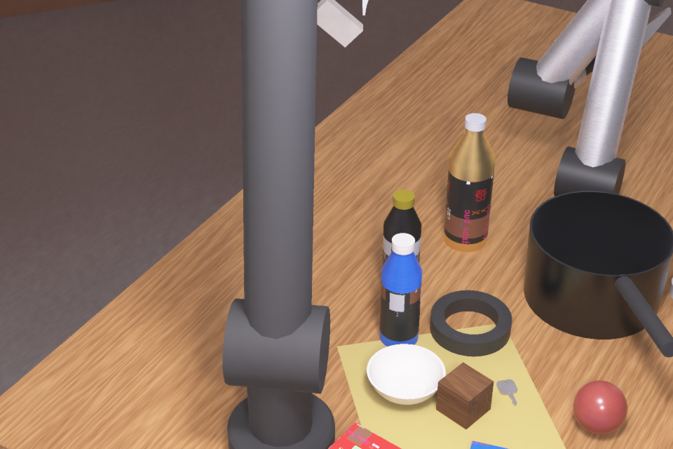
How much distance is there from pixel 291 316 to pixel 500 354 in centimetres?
40.2

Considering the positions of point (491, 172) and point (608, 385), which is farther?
point (491, 172)

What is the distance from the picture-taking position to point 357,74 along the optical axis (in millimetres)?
4029

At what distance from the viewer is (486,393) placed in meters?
1.412

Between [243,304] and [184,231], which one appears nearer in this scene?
[243,304]

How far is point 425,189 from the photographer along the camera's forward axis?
1.844m

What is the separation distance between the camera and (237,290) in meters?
1.634

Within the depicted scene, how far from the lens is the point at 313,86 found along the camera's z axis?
1.150 m

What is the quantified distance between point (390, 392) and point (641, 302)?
341 mm

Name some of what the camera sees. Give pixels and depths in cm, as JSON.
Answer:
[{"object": "pot", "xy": [601, 248], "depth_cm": 168.9}, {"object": "bowl", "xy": [405, 373], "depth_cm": 148.8}]

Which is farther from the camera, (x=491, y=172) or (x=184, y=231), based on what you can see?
(x=184, y=231)

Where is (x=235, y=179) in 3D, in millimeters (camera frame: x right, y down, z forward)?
(-314, -141, 3481)

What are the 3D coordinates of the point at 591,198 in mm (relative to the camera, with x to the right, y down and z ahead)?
(375, -38, 1644)

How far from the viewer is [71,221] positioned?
330.1 cm

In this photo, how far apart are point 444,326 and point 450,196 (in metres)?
0.227

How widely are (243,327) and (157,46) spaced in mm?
3096

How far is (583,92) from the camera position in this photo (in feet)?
6.908

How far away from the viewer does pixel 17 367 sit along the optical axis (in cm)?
280.1
